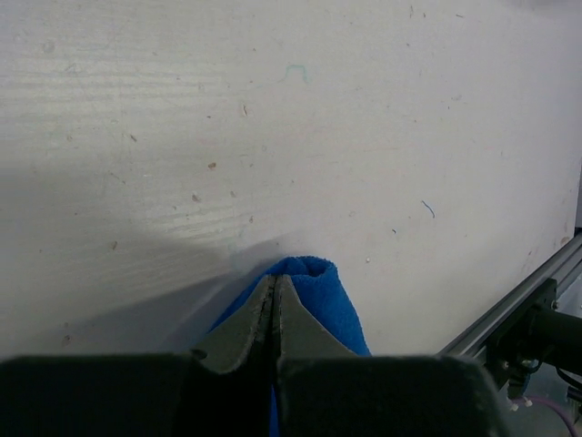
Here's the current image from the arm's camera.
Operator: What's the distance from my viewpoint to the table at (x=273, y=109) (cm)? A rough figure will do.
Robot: About 17 cm
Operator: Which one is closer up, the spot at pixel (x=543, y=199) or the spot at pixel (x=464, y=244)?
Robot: The spot at pixel (x=464, y=244)
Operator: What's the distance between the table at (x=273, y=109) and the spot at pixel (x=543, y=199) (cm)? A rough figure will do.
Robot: About 42 cm
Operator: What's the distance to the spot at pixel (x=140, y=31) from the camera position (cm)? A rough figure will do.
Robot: About 13 cm
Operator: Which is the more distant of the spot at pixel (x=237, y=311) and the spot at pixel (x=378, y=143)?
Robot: The spot at pixel (x=378, y=143)
